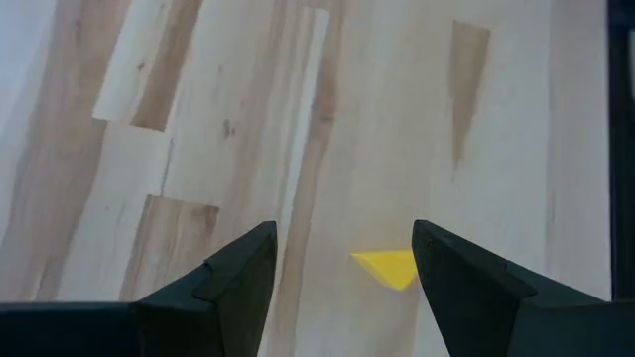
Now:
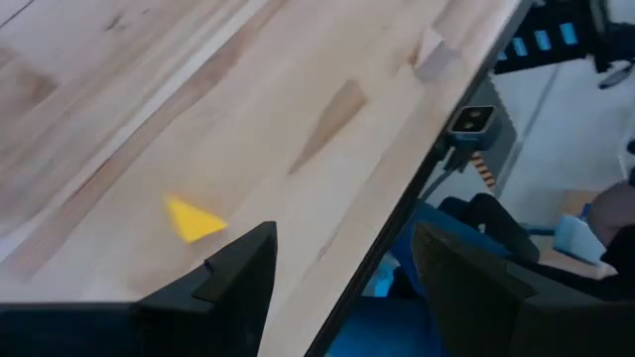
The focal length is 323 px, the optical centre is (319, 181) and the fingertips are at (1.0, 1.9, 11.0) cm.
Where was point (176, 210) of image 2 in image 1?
[369, 260]
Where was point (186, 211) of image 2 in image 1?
[381, 259]
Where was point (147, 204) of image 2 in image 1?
[340, 269]
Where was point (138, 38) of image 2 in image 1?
[249, 131]
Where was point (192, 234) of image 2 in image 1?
[399, 280]
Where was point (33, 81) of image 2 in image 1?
[202, 212]
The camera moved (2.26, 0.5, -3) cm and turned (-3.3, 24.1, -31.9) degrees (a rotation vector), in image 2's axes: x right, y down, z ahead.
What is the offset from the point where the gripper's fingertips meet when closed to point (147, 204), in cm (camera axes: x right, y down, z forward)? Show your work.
Same point in image 1: (340, 269)
Lens distortion: small
Corrected for the turn = (340, 269) rotated by (3.3, -24.1, 31.9) degrees = (156, 216)
Shift in y = 216 - 204 = 12 px
Pixels from centre = 216 - 181 = 35 px
Depth = (focal length · move down - pixels from centre · move ahead) / shift = (323 · 0.5 - 35 · (-3)) / 12 = (161.5 - (-105)) / 12 = 266.5 / 12 = 22.2 cm
Right of the camera ≈ -12.0 cm
Down from the camera ≈ 1.6 cm
From the fingertips = (right, down, depth) - fingertips = (-12.0, 1.6, 22.2) - (1.0, 1.9, 11.0) = (-13.0, -0.3, 11.2) cm
Between the fingers? no
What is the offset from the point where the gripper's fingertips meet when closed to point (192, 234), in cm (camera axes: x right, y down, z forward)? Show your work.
Same point in image 1: (399, 280)
Lens distortion: small
Corrected for the turn = (399, 280) rotated by (3.3, -24.1, 31.9) degrees = (208, 252)
Shift in y = 252 - 234 = 18 px
Pixels from centre = 252 - 181 = 71 px
Depth = (focal length · move down - pixels from centre · move ahead) / shift = (323 · 0.5 - 71 · (-3)) / 18 = (161.5 - (-213)) / 18 = 374.5 / 18 = 20.8 cm
Right of the camera = (x - centre x) · depth / focal length = (192 - 319) · 20.8 / 323 = -8.2 cm
Down from the camera = (y - centre y) · depth / focal length = (234 - 181) · 20.8 / 323 = 3.4 cm
From the fingertips = (right, down, depth) - fingertips = (-8.2, 3.4, 20.8) - (1.0, 1.9, 11.0) = (-9.2, 1.5, 9.8) cm
Between the fingers? no
